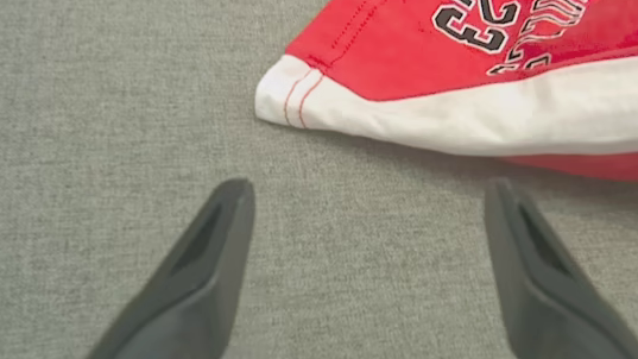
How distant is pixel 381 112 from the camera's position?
193 mm

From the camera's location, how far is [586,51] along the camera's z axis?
19.8cm

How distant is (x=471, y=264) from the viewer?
7.24 inches

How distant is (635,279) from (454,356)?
0.231 feet

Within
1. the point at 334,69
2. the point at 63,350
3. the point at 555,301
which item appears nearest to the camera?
the point at 555,301

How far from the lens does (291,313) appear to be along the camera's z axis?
169 millimetres

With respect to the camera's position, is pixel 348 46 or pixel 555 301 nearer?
pixel 555 301

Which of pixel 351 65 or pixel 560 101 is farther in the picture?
pixel 351 65

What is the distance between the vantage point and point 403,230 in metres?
0.187

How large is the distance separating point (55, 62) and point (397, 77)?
4.88 inches

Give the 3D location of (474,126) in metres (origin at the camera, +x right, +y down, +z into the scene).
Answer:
(0.050, -0.017, 0.183)

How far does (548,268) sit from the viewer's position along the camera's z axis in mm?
81

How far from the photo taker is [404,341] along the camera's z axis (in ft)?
0.554

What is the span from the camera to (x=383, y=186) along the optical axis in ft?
0.640

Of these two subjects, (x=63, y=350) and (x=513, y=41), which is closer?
(x=63, y=350)

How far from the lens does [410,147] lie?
0.675 ft

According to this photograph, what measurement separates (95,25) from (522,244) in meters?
0.190

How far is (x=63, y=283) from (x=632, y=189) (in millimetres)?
192

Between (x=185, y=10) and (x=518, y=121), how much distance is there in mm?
136

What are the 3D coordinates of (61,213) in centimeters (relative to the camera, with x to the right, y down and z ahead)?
(-7.7, 1.0, 17.6)

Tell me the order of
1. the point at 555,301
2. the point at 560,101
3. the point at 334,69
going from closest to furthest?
the point at 555,301 < the point at 560,101 < the point at 334,69

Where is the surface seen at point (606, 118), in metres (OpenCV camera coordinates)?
(0.087, -0.019, 0.171)

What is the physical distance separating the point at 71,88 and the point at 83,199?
4.6 centimetres
